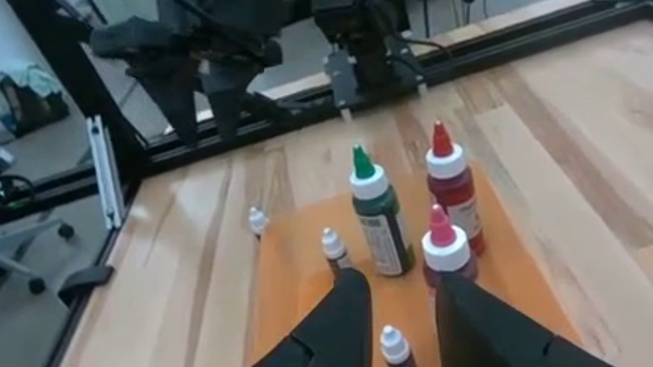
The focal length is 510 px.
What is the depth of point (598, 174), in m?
0.461
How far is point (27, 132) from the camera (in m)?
3.858
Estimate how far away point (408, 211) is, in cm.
49.8
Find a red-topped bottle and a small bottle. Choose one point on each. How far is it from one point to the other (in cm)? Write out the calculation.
Red-topped bottle: at (449, 173), depth ≈ 37.7 cm
Small bottle: at (375, 200), depth ≈ 38.8 cm
Gap in the image plane ≈ 5.8 cm
Depth gap = 38.8 - 37.7 = 1.1 cm
Distance = √(gap in the image plane² + depth gap²) = √(5.8² + 1.1²) = 5.9 cm
